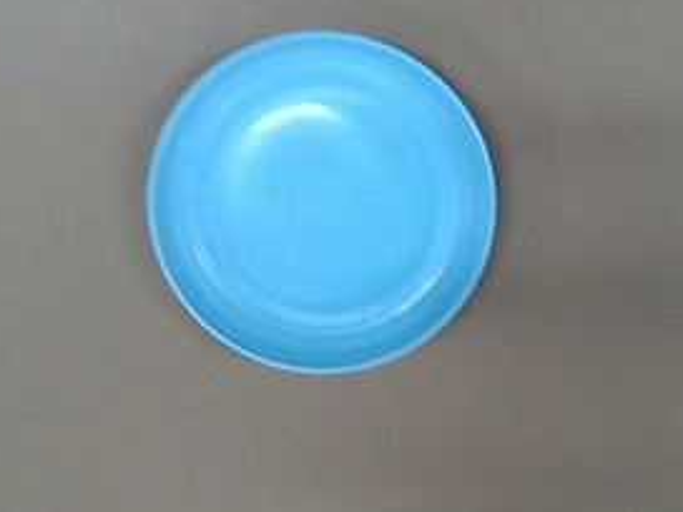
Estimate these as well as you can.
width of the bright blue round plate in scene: 20.0 cm.
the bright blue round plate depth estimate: 57.7 cm.
